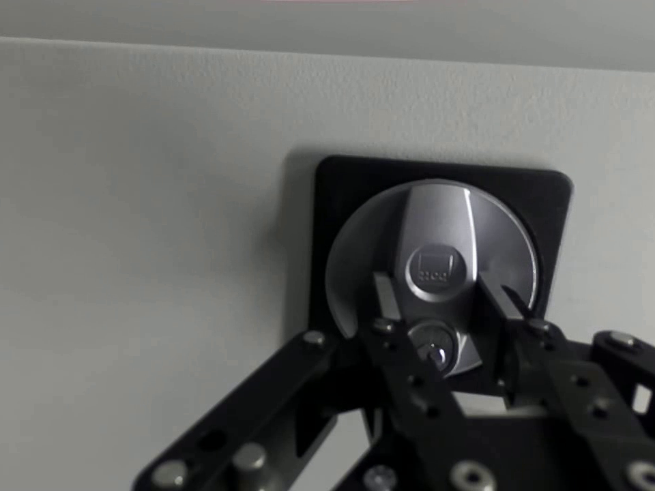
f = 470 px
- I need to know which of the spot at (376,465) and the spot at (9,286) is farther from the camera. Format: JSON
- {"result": "spot at (9,286)"}
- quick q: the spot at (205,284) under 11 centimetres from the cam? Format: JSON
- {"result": false}
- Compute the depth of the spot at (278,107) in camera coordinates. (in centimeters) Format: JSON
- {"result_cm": 20.5}
